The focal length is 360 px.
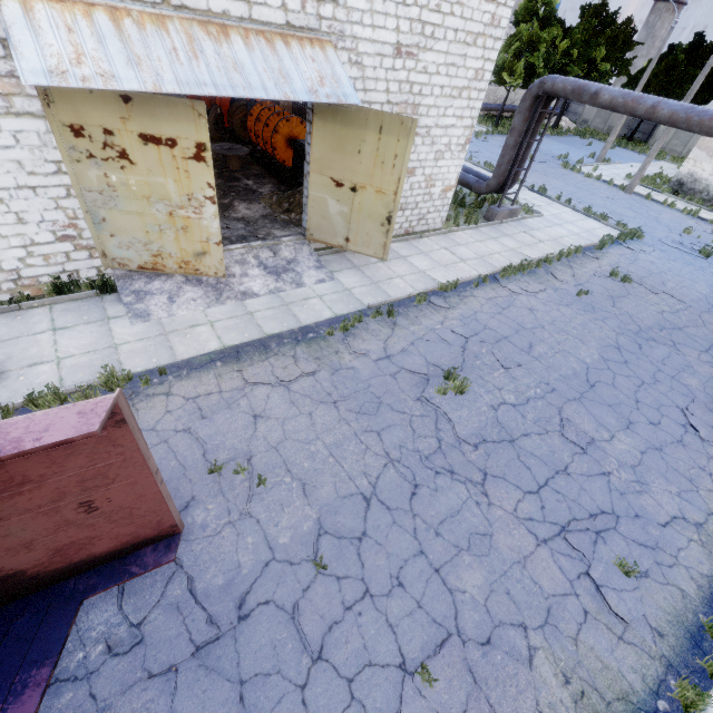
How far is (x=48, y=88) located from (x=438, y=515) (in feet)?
33.7

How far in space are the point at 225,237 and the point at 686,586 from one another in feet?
42.5

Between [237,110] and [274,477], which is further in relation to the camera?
[237,110]

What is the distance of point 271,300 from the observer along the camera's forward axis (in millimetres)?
9641

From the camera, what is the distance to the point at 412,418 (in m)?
7.40

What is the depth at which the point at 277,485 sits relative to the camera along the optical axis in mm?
5906

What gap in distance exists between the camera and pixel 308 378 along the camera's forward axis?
7.79 m

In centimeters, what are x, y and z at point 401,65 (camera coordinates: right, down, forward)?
(124, -799, 977)

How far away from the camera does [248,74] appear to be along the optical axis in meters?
7.05

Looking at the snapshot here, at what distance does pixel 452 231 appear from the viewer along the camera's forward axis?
14859mm

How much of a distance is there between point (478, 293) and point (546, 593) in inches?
329

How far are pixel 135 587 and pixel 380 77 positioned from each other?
1224 centimetres

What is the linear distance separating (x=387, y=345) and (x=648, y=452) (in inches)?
241

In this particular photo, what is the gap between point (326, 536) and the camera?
5.39m

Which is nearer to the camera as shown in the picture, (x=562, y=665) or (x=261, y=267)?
(x=562, y=665)

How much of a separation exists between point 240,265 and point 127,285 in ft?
9.29

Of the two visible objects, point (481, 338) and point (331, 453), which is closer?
point (331, 453)

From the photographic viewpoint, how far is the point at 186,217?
8203 millimetres

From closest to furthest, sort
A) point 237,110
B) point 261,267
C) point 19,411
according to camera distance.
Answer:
point 19,411 < point 261,267 < point 237,110

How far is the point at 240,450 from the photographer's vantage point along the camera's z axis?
20.7 feet

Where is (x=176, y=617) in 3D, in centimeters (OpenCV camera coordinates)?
(-226, 327, 447)

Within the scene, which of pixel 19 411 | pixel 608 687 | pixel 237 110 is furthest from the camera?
pixel 237 110

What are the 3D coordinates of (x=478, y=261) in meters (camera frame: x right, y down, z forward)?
(4.52, -3.53, 13.20)
